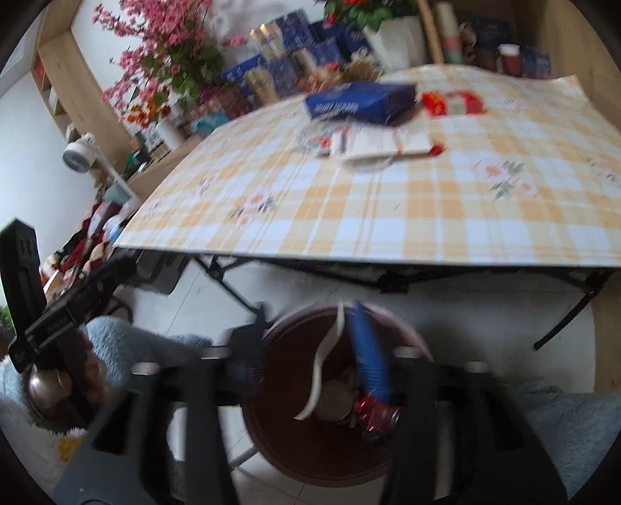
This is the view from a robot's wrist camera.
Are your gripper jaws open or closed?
My gripper jaws are open, with a wide gap between them.
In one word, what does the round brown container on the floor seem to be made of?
Plastic
Tell me by how much the surface at [272, 418] is farther from the camera than the surface at [255, 349]. Use inches. A rough figure will do. Number only.
8
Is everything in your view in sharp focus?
No, the gripper jaws and the blue item near them look blurry.
Work out which of the bin at [272, 427] and the surface at [451, 313] is closer to the camera.
bin at [272, 427]
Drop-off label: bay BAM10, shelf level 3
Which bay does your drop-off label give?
Bay BAM10
Checking: how far is the bin at [272, 427] from the surface at [347, 52]? Use inches. A rough figure will do. Number only.
42
